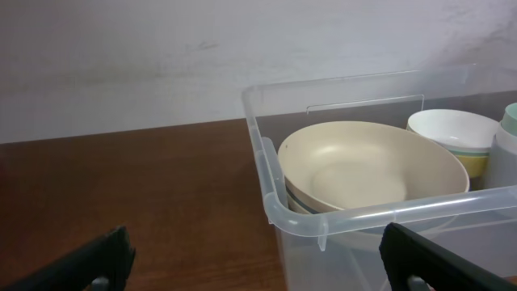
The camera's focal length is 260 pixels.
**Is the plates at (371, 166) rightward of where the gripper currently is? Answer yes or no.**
Yes

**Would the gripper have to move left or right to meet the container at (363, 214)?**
Right

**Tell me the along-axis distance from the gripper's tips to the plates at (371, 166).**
25.1 cm

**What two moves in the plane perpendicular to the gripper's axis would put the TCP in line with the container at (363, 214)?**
Right: 7.3 cm; down: 5.0 cm

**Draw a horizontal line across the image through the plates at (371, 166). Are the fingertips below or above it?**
Below

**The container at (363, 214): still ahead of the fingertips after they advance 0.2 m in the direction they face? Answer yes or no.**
No

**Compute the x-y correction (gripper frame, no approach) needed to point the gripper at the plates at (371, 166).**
Right: 16.0 cm; down: 11.7 cm

